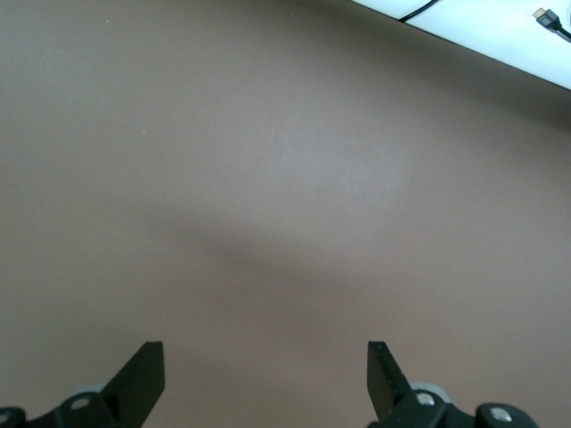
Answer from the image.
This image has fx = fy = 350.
**Question:** how far away is pixel <233, 191> from the camera in this shot
Measure in mm. Answer in a sentence.
**Answer:** It's roughly 520 mm from the lens.

**Question:** How far is pixel <243, 383> from where the picture was taken? Measure in mm. Answer in a sentence.
**Answer:** I'd estimate 540 mm.

**Question:** Give the depth of pixel <35, 113> relative to the camera. Measure in mm. Answer in a sentence.
**Answer:** That's 516 mm.

**Question:** Checking: how far is pixel <548, 230> from my camera right now? Measure in mm. Answer in a sentence.
**Answer:** That's 517 mm.

**Question:** camera to pixel <130, 152> distance pls
Measure in mm. Tell me briefly.
**Answer:** Approximately 518 mm.

**Question:** what's the real distance pixel <6, 180> to pixel <130, 152>
Measure in mm. Tell me briefly.
**Answer:** Just about 198 mm.

